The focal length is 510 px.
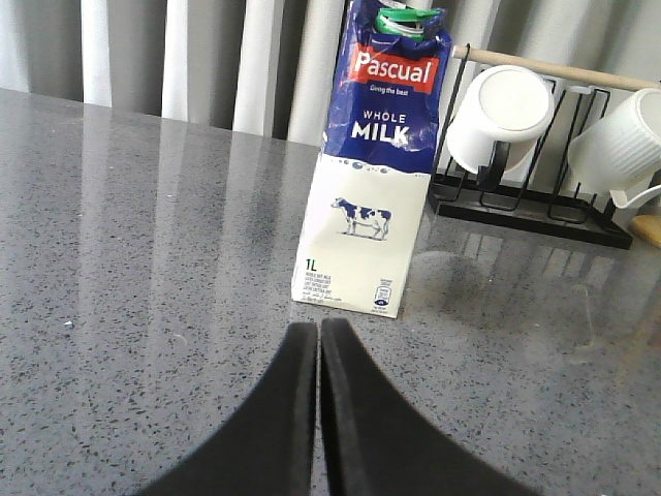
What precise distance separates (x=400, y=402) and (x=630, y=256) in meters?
0.566

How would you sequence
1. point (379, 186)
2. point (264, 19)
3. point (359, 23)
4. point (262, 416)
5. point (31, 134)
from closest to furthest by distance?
point (262, 416) → point (359, 23) → point (379, 186) → point (31, 134) → point (264, 19)

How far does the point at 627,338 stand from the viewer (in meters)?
0.390

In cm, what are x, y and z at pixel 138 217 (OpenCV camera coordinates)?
(-16.4, -0.7, 43.5)

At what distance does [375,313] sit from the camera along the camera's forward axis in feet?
1.156

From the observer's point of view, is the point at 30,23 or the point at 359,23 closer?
the point at 359,23

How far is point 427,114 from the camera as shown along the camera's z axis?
0.300 metres

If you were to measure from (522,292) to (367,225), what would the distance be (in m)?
0.186

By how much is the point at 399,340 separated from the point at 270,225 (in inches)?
7.20

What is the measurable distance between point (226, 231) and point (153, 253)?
74 millimetres

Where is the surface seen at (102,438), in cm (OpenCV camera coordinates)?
(-10.1, 9.5, 22.7)

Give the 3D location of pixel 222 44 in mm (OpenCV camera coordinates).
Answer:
(-160, -266, 751)

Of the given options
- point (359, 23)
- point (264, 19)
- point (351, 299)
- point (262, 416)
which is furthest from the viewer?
point (264, 19)

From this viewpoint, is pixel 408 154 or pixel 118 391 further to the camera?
pixel 408 154

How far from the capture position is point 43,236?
378mm

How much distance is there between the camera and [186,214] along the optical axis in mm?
459

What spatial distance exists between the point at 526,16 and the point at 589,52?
0.105m

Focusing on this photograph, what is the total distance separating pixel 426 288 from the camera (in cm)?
40.9

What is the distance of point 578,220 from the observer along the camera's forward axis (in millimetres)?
619

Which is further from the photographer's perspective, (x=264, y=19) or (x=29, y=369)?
(x=264, y=19)

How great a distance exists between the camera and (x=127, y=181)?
1.664ft

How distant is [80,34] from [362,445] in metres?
0.868

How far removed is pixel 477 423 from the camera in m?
0.278
